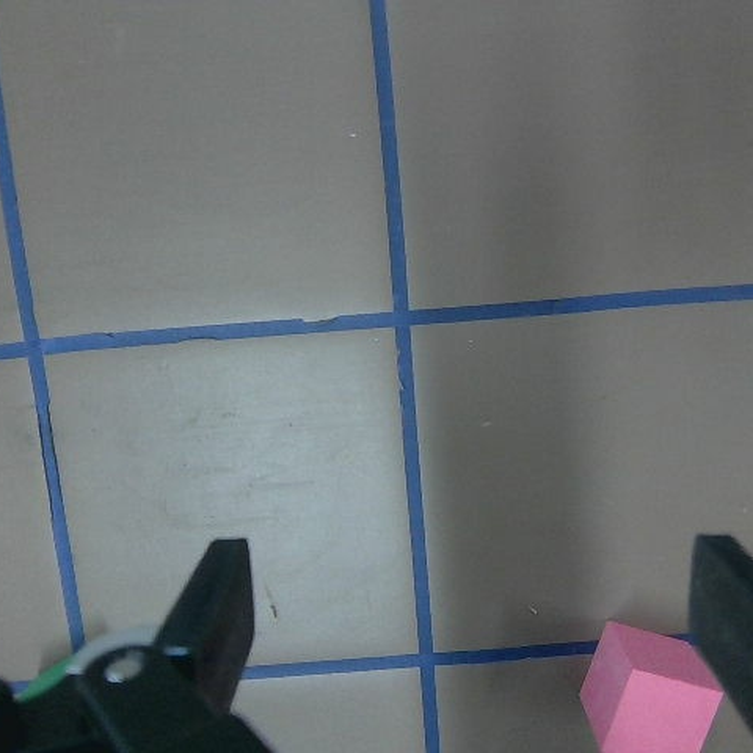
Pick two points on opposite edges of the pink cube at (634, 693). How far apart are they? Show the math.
Real span ≈ 8.2 cm
Edges: (585, 680), (712, 715)
Apparent span = √((712 − 585)² + (715 − 680)²) = 132 px
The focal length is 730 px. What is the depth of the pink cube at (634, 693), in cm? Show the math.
Distance = focal length × real span ÷ apparent span = 730 × 8.2 ÷ 132 = 45.3 cm
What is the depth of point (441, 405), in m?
0.48
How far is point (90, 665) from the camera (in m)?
0.10
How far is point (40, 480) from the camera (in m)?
0.49
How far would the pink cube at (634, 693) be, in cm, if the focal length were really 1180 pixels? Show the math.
Distance = focal length × real span ÷ apparent span = 1180 × 8.2 ÷ 132 = 73.3 cm
